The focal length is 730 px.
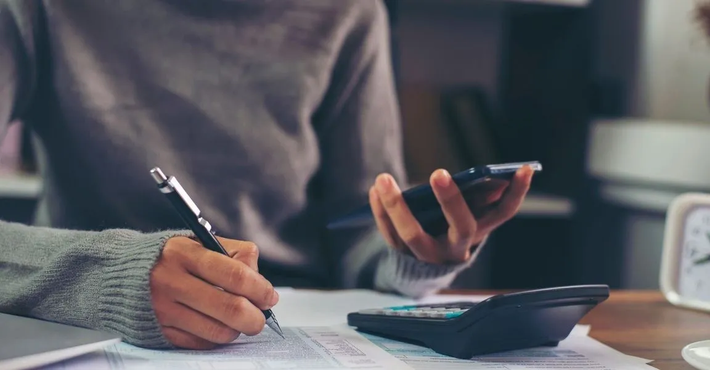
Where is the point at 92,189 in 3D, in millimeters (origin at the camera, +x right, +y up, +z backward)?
(-312, -5, -869)

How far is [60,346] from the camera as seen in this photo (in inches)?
17.4

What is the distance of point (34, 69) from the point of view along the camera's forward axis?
2.74ft

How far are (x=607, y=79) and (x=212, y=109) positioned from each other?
1024 mm

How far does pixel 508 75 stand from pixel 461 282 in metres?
0.52

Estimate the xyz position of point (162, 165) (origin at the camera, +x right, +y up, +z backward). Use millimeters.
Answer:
(-233, 23, -885)

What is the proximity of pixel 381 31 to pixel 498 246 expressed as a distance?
2.48ft

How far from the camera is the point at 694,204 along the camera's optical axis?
2.59ft

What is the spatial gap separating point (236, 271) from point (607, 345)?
306 mm

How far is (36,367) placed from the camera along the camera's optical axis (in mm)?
429

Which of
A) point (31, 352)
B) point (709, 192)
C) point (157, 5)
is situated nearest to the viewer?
point (31, 352)

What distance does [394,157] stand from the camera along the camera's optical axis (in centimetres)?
102

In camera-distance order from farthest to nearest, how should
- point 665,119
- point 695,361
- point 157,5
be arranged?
point 665,119, point 157,5, point 695,361

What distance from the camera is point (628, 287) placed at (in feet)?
5.00

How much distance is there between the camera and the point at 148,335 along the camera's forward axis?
480 mm

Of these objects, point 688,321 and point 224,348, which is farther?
point 688,321

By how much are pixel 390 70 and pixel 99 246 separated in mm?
683

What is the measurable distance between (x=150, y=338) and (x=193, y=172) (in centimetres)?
45

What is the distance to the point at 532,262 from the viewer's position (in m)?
1.65

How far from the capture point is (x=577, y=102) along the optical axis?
160cm

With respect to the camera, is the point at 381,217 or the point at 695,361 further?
the point at 381,217

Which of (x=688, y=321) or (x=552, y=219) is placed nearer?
(x=688, y=321)

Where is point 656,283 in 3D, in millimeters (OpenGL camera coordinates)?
(598, -195, -1453)
